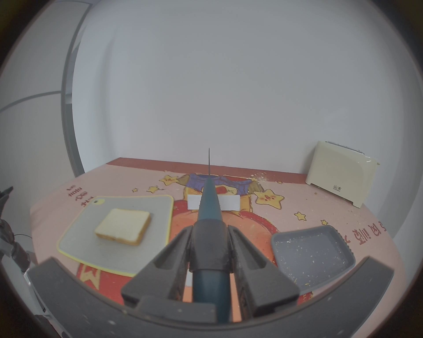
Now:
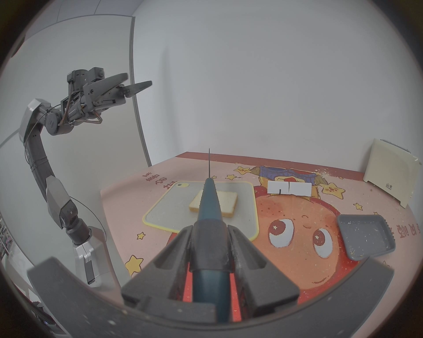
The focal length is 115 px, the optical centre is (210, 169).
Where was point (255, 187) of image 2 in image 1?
[176, 201]
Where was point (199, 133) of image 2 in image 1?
[130, 136]
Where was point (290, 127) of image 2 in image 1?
[224, 130]
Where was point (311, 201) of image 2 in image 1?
[240, 216]
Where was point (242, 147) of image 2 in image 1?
[174, 152]
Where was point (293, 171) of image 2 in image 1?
[226, 178]
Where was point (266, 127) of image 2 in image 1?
[199, 130]
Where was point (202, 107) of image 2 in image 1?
[135, 106]
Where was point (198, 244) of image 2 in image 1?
on the gripper
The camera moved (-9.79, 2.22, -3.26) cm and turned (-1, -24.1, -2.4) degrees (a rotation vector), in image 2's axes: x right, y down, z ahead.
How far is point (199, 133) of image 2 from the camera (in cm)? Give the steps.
Same point in image 1: (130, 136)
Lens distortion: too large to triangulate
Estimated depth ≈ 69.7 cm
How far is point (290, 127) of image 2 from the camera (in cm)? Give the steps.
Same point in image 1: (224, 130)
Lens distortion: too large to triangulate
Estimated depth ≈ 40.1 cm
